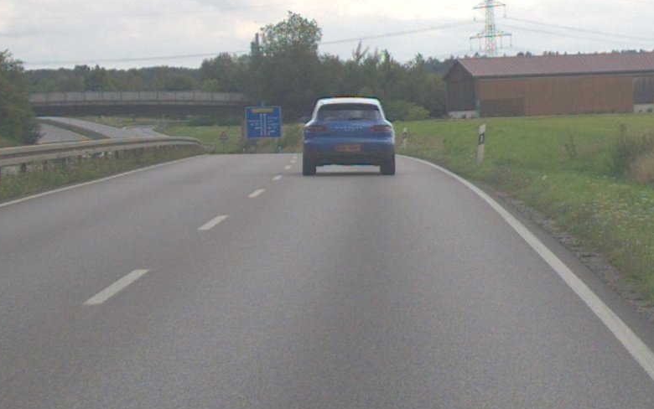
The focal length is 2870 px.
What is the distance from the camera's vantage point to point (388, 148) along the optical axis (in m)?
58.2

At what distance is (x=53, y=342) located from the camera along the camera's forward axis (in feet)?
57.2

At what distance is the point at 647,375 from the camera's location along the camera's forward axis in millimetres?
15183

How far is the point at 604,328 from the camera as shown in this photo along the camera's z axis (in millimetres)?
18223

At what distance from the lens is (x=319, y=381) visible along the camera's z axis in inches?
585
